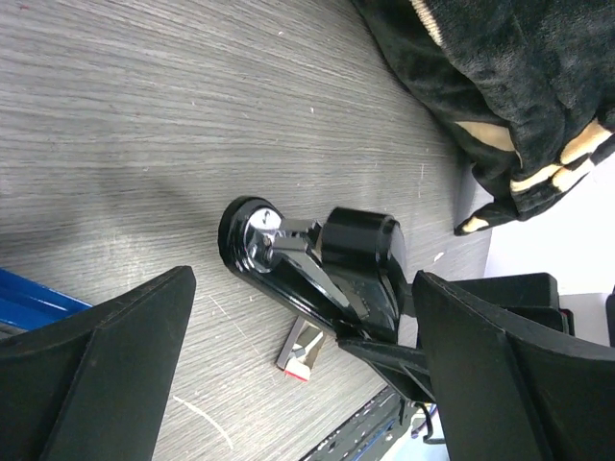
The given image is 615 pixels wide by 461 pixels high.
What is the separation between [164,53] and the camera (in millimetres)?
176

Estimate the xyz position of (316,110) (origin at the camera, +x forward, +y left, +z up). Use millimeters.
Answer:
(268, -6, 86)

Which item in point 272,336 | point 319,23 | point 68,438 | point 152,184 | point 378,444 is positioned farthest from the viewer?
point 378,444

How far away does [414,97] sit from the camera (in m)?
0.376

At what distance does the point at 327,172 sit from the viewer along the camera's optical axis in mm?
290

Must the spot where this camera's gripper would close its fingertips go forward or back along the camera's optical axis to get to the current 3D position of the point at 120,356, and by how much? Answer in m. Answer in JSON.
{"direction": "back", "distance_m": 0.057}

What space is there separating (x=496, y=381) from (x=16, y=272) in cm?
17.1

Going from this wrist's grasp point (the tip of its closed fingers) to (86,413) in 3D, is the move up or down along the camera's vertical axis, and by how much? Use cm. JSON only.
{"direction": "down", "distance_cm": 2.1}

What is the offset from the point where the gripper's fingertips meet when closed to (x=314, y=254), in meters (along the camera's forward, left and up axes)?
(0.012, -0.005, 0.007)

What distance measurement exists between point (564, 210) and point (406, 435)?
48.8 cm

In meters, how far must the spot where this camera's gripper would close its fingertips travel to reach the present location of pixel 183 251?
0.086

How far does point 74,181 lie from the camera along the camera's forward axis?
157mm

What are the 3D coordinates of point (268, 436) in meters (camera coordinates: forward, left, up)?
(0.298, 0.031, -0.163)

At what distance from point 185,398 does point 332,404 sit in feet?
0.616

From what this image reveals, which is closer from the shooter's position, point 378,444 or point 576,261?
point 378,444

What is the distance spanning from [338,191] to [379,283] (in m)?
0.162

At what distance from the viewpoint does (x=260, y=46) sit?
21.8 cm

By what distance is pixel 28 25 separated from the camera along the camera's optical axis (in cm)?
13.6

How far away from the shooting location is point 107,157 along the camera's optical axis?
0.165 metres

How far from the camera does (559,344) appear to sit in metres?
0.075

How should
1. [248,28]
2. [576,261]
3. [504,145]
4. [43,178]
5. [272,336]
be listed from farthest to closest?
1. [576,261]
2. [504,145]
3. [272,336]
4. [248,28]
5. [43,178]

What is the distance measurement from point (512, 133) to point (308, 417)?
0.306 metres

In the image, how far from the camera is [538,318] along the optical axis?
213mm

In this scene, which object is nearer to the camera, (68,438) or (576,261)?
(68,438)

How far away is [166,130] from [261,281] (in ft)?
0.289

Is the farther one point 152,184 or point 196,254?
point 196,254

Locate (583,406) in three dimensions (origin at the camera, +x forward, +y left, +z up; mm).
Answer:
(60, -45, -28)
